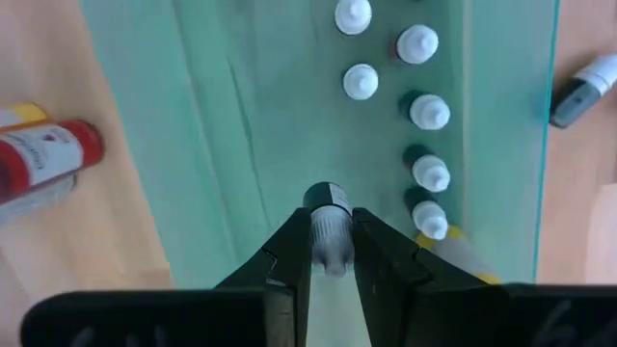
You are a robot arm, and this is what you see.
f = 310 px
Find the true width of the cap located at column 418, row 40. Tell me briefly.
Best guess: 2.0 centimeters.

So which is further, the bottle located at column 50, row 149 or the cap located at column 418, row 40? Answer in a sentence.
I'd go with the bottle.

